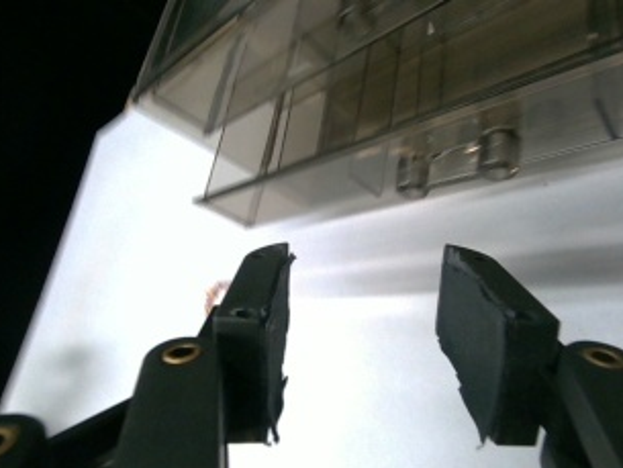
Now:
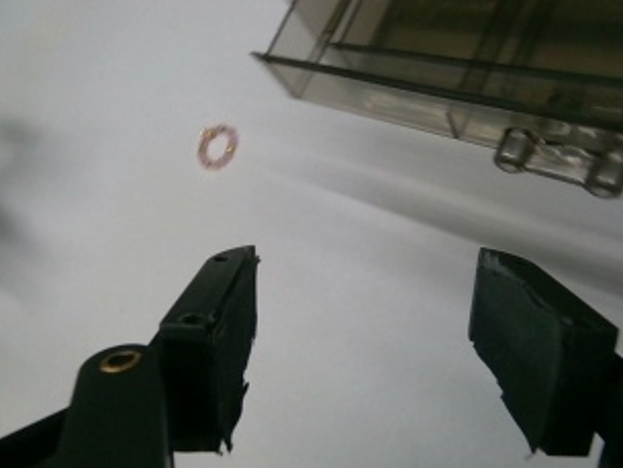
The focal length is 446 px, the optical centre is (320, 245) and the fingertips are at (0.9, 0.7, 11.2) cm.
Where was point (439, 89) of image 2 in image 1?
[335, 151]
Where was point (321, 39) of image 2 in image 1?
[260, 172]
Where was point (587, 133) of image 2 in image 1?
[462, 125]
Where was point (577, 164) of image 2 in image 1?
[465, 160]
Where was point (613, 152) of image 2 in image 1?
[490, 132]
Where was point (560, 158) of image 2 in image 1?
[449, 163]
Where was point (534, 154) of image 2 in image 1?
[429, 172]
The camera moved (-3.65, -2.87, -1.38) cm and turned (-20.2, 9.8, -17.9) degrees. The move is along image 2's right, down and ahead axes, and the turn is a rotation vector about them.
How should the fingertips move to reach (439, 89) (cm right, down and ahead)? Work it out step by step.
Same point in image 1: (335, 151)
Lens distortion: small
With the camera's turn undone = (335, 151) rotated by (20.2, -9.8, 17.9) degrees = (315, -34)
Parallax in x = 315 - 439 = -124 px
Pixels from centre = 315 - 320 = -5 px
Depth = (focal length × move right - pixels from centre × move ahead) / parallax = (446 × (-3.65) - (-5) × (-1.38)) / (-124) = (-1627.9 - 6.9) / (-124) = -1634.8 / (-124) = 13.2 cm
Right of the camera = (x - centre x) × depth / focal length = (439 - 320) × 13.2 / 446 = 3.5 cm
Down from the camera = (y - centre y) × depth / focal length = (89 - 245) × 13.2 / 446 = -4.6 cm
From the fingertips = (right, down, depth) - fingertips = (3.5, -4.6, 13.2) - (0.9, 0.7, 11.2) = (2.6, -5.3, 2.0) cm
Between the fingers? no
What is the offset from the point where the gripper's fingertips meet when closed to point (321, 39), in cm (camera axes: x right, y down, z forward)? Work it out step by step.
Same point in image 1: (260, 172)
Lens distortion: small
With the camera's turn undone = (260, 172) rotated by (20.2, -9.8, 17.9) degrees = (224, -44)
Parallax in x = 224 - 321 = -97 px
Pixels from centre = 224 - 320 = -96 px
Depth = (focal length × move right - pixels from centre × move ahead) / parallax = (446 × (-3.65) - (-96) × (-1.38)) / (-97) = (-1627.9 - 132.48) / (-97) = -1760.38 / (-97) = 18.1 cm
Right of the camera = (x - centre x) × depth / focal length = (321 - 320) × 18.1 / 446 = 0.0 cm
Down from the camera = (y - centre y) × depth / focal length = (39 - 245) × 18.1 / 446 = -8.4 cm
From the fingertips = (right, down, depth) - fingertips = (0.0, -8.4, 18.1) - (0.9, 0.7, 11.2) = (-0.9, -9.1, 6.9) cm
Between the fingers? no
